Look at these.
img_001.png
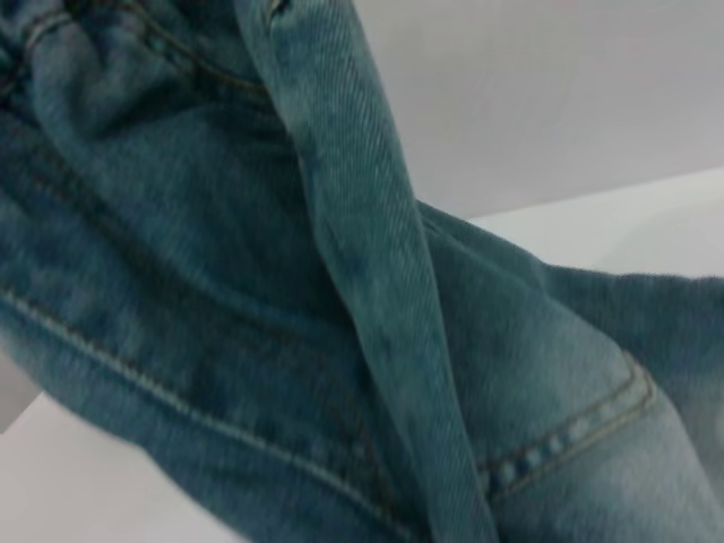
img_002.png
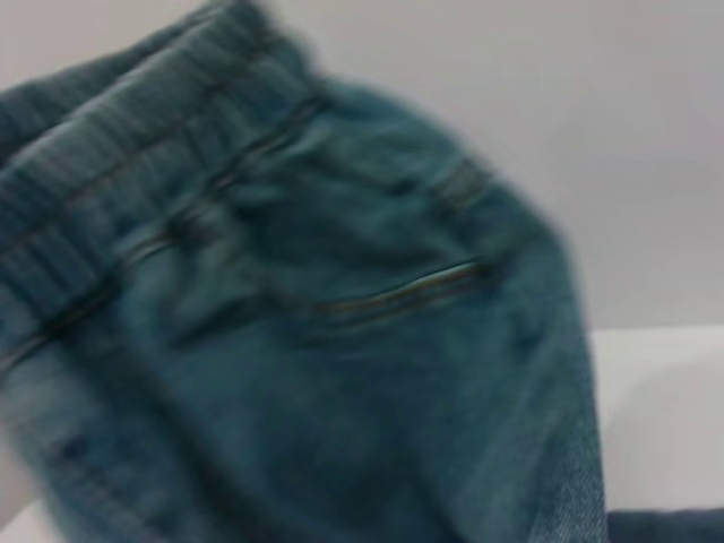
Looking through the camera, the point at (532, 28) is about 0.290 m away.
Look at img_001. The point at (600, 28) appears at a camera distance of 0.307 m.
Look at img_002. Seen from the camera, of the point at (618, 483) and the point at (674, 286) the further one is the point at (674, 286).
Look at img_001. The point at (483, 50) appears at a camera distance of 0.337 m.
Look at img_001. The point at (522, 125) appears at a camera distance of 0.363 m.
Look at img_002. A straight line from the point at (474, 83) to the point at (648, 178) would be 0.091 m long.
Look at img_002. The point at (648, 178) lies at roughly 0.315 m from the camera.
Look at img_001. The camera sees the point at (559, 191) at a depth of 0.389 m.
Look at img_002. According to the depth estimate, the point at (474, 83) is 0.320 m from the camera.
